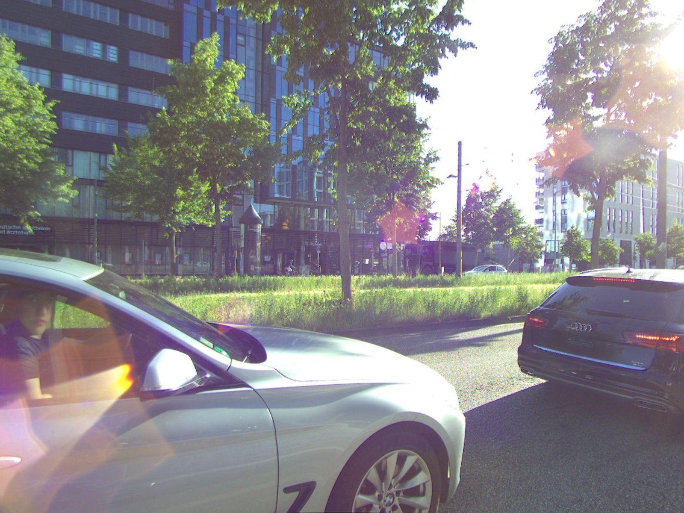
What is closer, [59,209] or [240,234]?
[240,234]

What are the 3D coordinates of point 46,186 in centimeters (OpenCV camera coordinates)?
(-1914, -437, 2714)

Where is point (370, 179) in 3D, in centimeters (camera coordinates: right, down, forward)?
(141, -375, 2137)

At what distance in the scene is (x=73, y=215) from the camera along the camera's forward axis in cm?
3736

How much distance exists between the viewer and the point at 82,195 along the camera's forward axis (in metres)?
37.9

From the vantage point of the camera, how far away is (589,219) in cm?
1478

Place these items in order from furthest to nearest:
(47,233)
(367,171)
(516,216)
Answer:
(47,233) → (516,216) → (367,171)

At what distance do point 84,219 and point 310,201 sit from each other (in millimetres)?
22789

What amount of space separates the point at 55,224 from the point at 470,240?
38914 mm

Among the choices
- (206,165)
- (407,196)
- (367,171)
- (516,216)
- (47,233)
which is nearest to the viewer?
(206,165)

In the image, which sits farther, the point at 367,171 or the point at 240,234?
the point at 240,234

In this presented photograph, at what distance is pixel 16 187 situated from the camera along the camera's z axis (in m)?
23.3

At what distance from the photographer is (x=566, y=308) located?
4.33m

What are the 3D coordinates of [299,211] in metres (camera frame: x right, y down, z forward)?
(-4.92, -5.03, 49.05)

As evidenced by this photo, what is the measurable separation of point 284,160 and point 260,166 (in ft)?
39.9

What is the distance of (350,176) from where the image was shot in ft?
80.8

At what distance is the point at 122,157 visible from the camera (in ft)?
85.5

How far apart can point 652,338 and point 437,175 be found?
20589mm

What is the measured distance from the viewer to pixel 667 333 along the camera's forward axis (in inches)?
145

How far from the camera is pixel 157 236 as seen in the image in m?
41.1

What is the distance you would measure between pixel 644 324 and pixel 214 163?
1738 cm

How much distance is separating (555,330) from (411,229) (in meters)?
35.5

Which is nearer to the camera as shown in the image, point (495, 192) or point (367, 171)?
point (367, 171)
